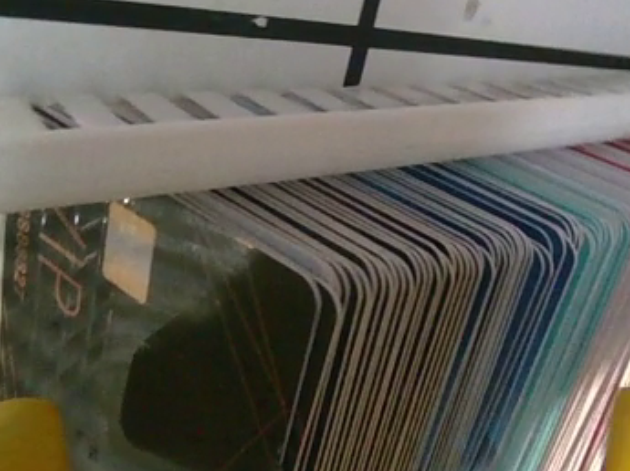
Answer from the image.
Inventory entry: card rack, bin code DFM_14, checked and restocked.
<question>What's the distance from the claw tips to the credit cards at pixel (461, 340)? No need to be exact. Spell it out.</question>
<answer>Two centimetres</answer>
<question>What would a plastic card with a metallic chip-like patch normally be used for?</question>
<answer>Payments, membership or access.</answer>
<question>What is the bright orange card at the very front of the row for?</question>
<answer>The front card is dark, not orange.</answer>
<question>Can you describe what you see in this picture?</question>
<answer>A long row of plastic cards in various colours stands beneath a white slotted strip, with a dark card marked VIP in front and yellow tips at the lower edges.</answer>
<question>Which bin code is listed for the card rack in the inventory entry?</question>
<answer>The bin code listed for the card rack is DFM_14.</answer>
